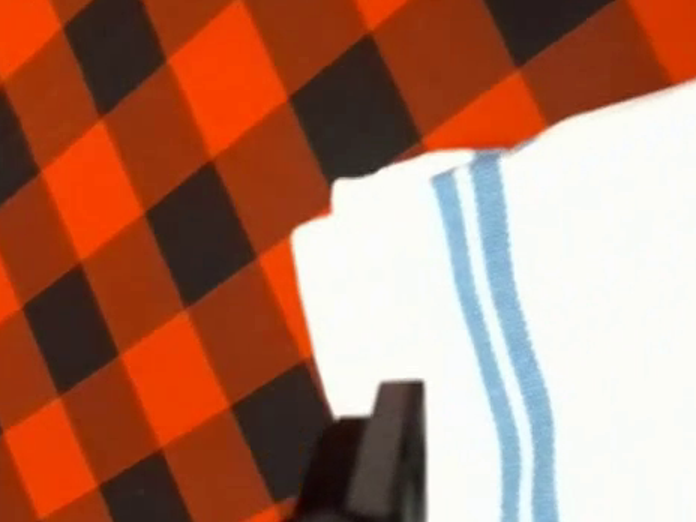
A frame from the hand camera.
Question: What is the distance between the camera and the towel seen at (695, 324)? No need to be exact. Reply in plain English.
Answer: The towel seen at (695, 324) sits 29 centimetres from the camera.

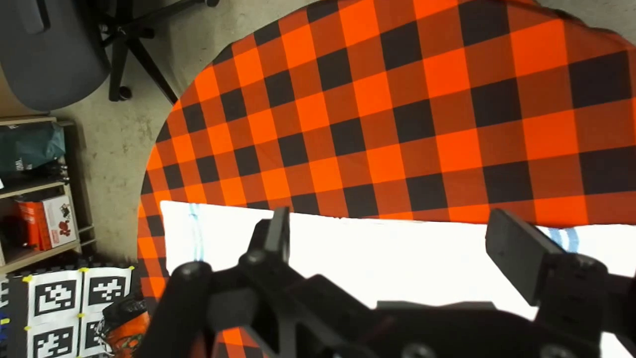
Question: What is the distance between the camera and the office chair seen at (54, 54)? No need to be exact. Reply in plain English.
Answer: The office chair seen at (54, 54) sits 109 centimetres from the camera.

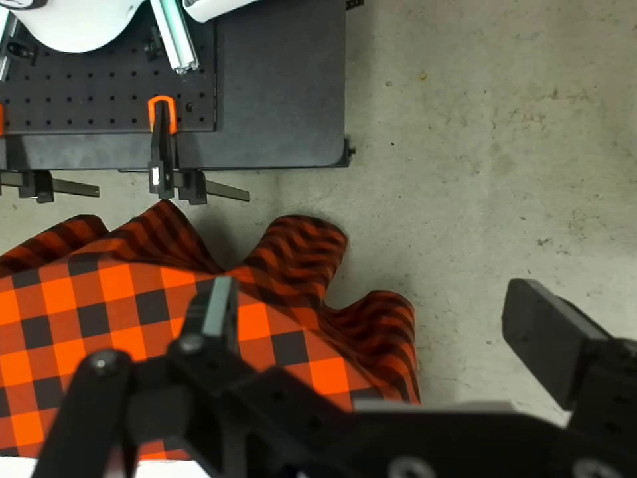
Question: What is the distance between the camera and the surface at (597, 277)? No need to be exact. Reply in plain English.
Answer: The surface at (597, 277) sits 129 centimetres from the camera.

